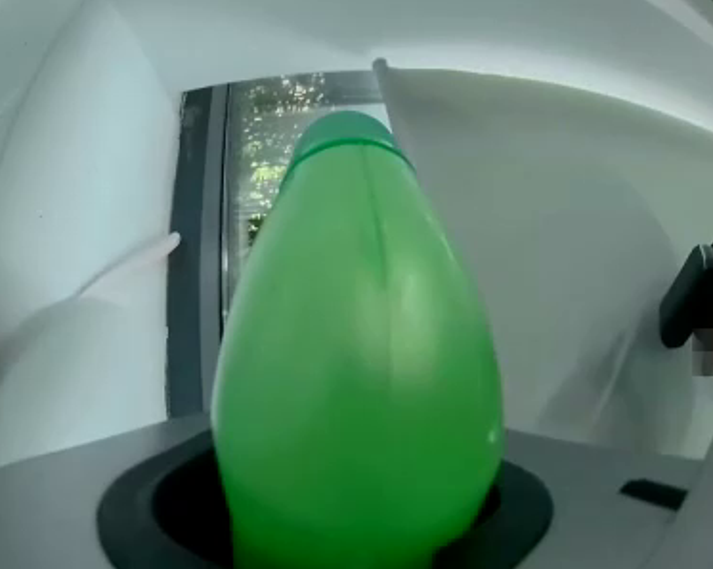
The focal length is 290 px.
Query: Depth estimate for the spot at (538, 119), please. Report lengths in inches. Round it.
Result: 13 inches
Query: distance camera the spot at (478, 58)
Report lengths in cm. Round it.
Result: 35 centimetres
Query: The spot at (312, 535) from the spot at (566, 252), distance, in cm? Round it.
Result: 36 centimetres
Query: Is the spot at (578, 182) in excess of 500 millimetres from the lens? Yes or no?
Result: no
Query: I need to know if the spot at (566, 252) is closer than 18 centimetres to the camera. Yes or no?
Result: no
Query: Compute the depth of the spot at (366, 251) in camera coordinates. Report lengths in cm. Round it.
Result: 6 centimetres
